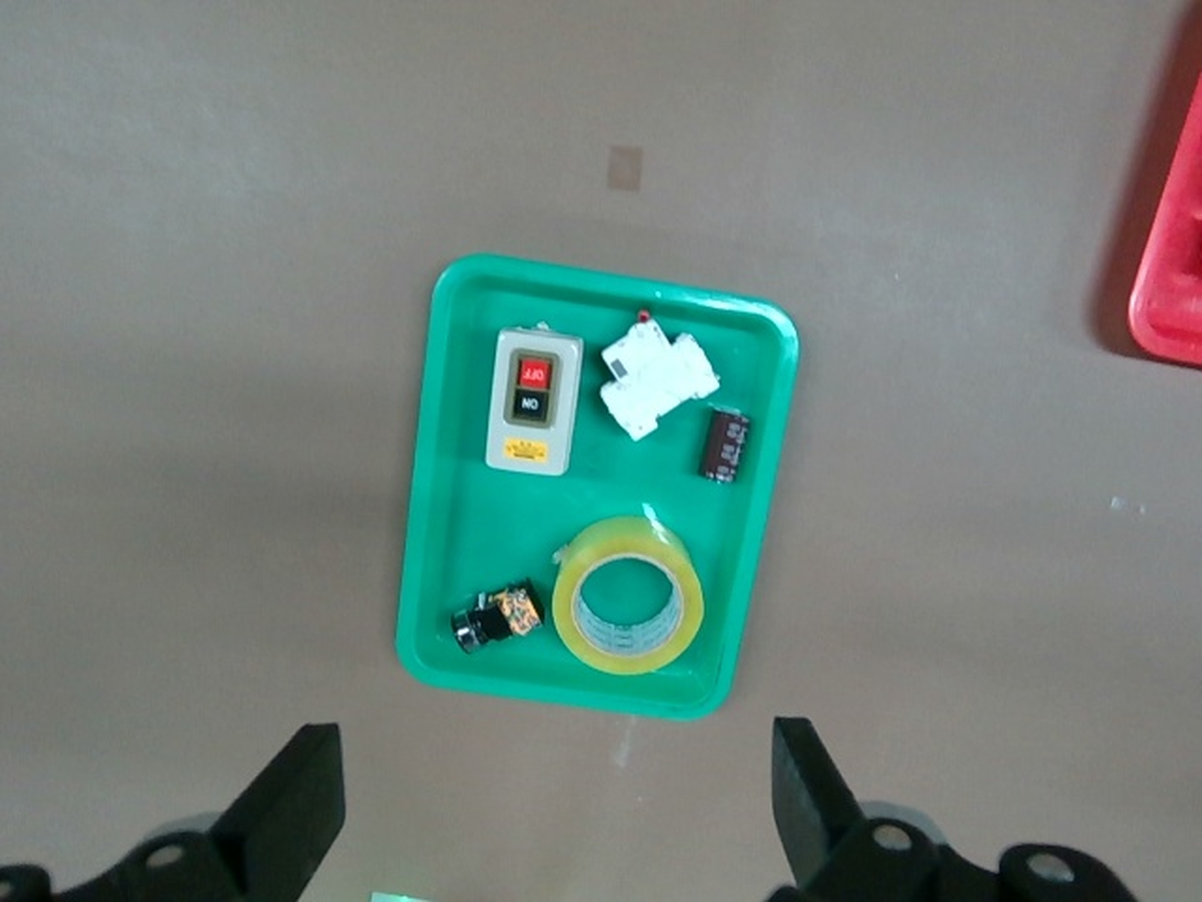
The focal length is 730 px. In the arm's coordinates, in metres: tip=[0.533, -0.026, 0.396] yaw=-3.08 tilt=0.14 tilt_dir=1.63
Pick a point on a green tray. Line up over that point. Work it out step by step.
Green tray: at (485, 527)
Where the gripper would land: (592, 422)
Offset right in the image ≈ -0.086 m
Offset up in the image ≈ -0.082 m
Image right, in the arm's axes = (cos(yaw), sin(yaw)) = (cos(-3.08), sin(-3.08)) = (-0.998, -0.062)
Image up, in the arm's axes = (-sin(yaw), cos(yaw)) = (0.062, -0.998)
Move = offset right × image right + offset up × image up = -0.086 × (-0.998, -0.062) + (-0.082) × (0.062, -0.998) = (0.081, 0.087) m
Goal = tip + move = (0.533, -0.026) + (0.081, 0.087) = (0.614, 0.061) m
Length of the move = √(0.081² + 0.087²) = 0.119 m
Lined up to begin with (within 0.02 m)? 0.119 ≥ 0.02, so no
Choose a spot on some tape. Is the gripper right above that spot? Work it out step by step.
Tape: at (624, 649)
Where the gripper would land: (592, 422)
Offset right in the image ≈ 0.021 m
Offset up in the image ≈ -0.170 m
Image right, in the arm's axes = (cos(yaw), sin(yaw)) = (cos(-3.08), sin(-3.08)) = (-0.998, -0.062)
Image up, in the arm's axes = (-sin(yaw), cos(yaw)) = (0.062, -0.998)
Move = offset right × image right + offset up × image up = 0.021 × (-0.998, -0.062) + (-0.170) × (0.062, -0.998) = (-0.031, 0.168) m
Goal = tip + move = (0.533, -0.026) + (-0.031, 0.168) = (0.502, 0.142) m
Length of the move = √((-0.031)² + 0.168²) = 0.171 m
Lined up (within 0.02 m)? 0.171 ≥ 0.02, so no
